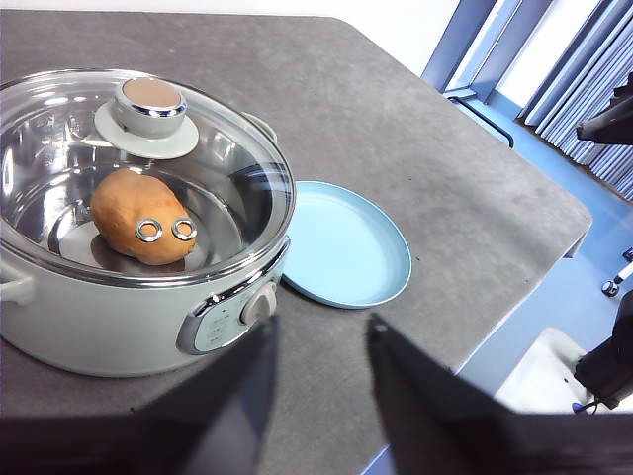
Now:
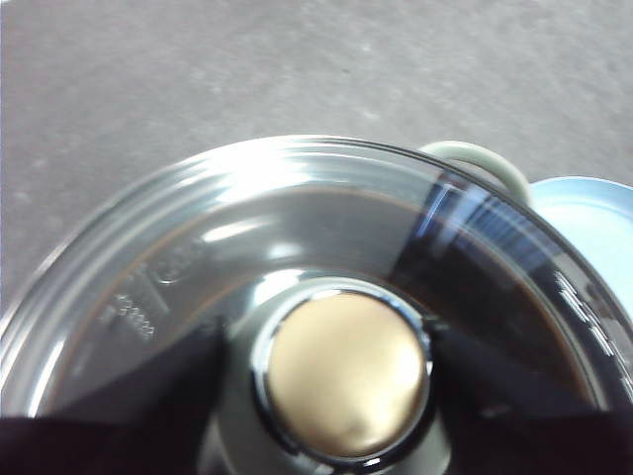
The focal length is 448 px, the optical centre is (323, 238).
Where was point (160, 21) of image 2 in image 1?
[95, 49]
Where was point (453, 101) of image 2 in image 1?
[278, 141]
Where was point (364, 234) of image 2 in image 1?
hidden
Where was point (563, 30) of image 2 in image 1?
[355, 129]
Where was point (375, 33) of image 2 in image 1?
[240, 97]
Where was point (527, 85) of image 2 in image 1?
[325, 147]
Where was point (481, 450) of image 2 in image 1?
on the gripper
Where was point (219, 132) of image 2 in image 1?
hidden
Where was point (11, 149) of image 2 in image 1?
out of view
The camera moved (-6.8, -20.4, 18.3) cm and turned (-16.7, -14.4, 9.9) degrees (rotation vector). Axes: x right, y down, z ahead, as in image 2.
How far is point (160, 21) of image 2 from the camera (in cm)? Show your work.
In image 1: (95, 49)
Lens distortion: small
Without the rotation = (95, 49) rotated by (16.7, 14.4, -9.9) degrees = (157, -61)
Parallax in y = -61 - 21 = -82 px
Pixels from centre = -61 - 238 = -299 px
Depth = (focal length × move down - pixels from centre × move ahead) / parallax = (448 × (-20.4) - (-299) × 18.3) / (-82) = (-9139.2 - (-5471.7)) / (-82) = -3667.5 / (-82) = 44.7 cm
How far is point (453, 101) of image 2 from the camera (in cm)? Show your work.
In image 1: (278, 141)
Lens distortion: small
Without the rotation = (278, 141) rotated by (16.7, 14.4, -9.9) degrees = (363, -9)
Parallax in y = -9 - 101 = -110 px
Pixels from centre = -9 - 238 = -247 px
Depth = (focal length × move down - pixels from centre × move ahead) / parallax = (448 × (-20.4) - (-247) × 18.3) / (-110) = (-9139.2 - (-4520.1)) / (-110) = -4619.1 / (-110) = 42.0 cm
